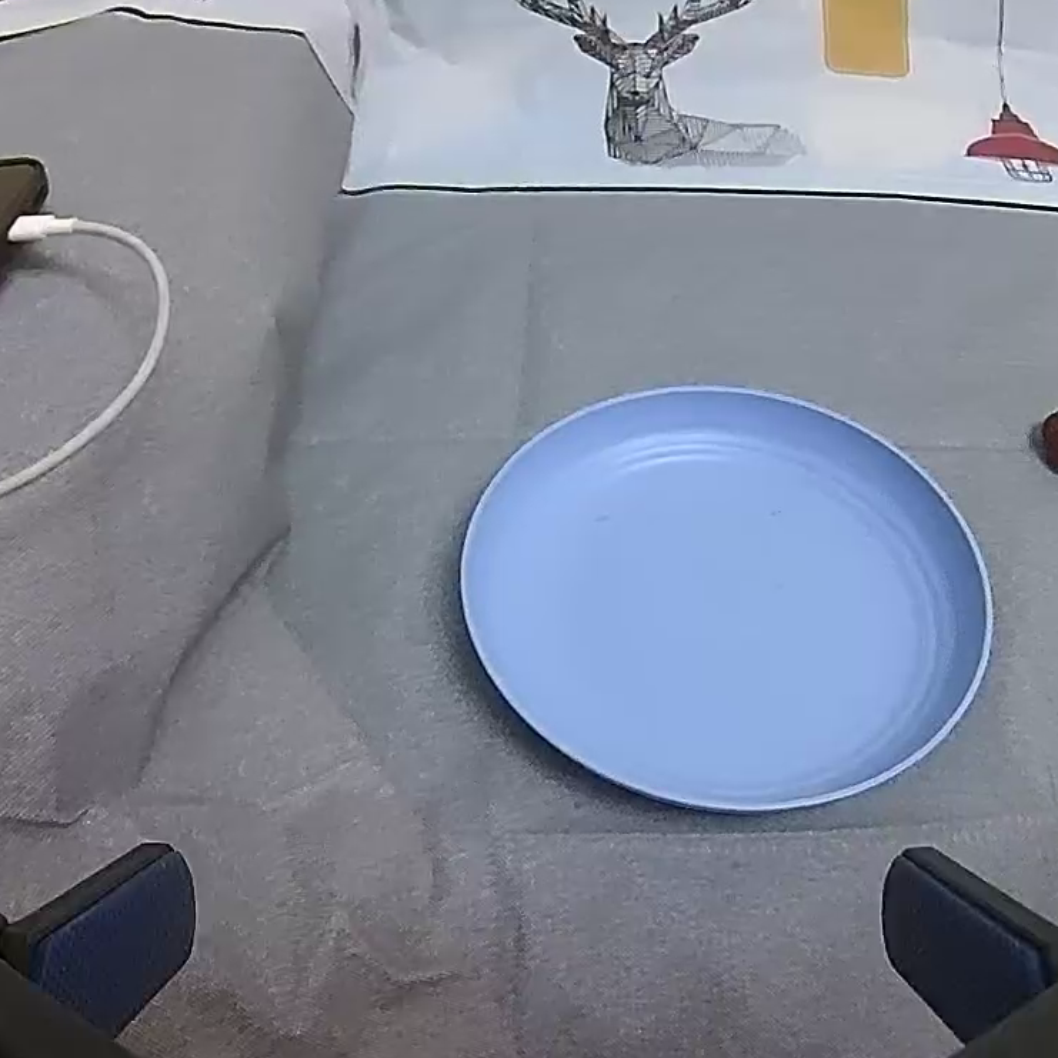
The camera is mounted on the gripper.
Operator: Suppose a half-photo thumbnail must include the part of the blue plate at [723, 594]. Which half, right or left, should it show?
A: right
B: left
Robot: A
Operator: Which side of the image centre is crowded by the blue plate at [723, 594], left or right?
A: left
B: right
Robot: B
